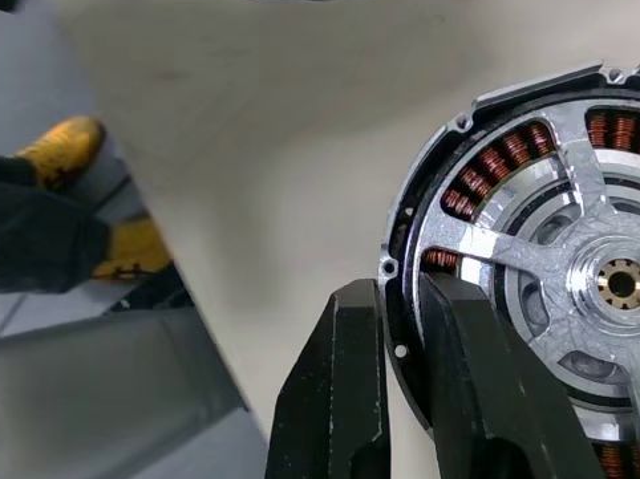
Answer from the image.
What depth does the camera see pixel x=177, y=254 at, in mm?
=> 147 mm
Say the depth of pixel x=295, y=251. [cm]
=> 14.0 cm
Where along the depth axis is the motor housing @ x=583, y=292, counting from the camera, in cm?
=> 9.1 cm
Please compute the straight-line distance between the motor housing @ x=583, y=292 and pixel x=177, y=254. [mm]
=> 103 mm
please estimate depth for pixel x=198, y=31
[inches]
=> 6.1 in
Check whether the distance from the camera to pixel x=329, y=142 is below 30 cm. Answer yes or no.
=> yes
